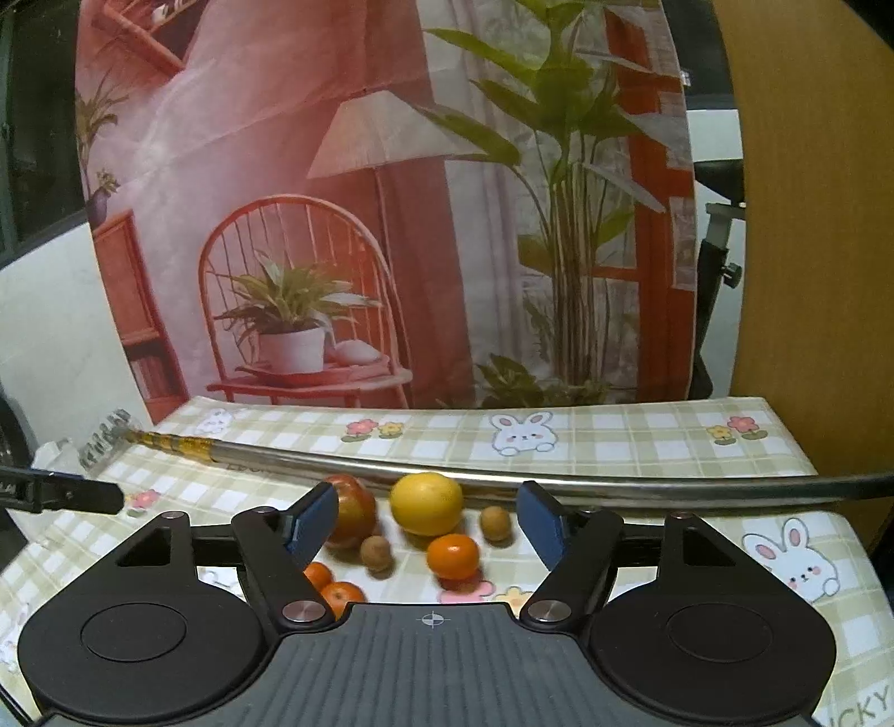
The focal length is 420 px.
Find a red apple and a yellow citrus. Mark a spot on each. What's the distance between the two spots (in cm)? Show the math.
Red apple: at (355, 523), depth ≈ 31.4 cm
Yellow citrus: at (426, 501), depth ≈ 31.8 cm
Difference in the image plane ≈ 5.9 cm
Depth difference = 31.8 - 31.4 = 0.4 cm
Total distance = sqrt(difference in the image plane^2 + depth difference^2) = sqrt(5.9^2 + 0.4^2) = 5.9 cm
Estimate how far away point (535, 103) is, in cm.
48.3
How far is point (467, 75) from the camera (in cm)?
47.9
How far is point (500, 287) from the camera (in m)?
0.631
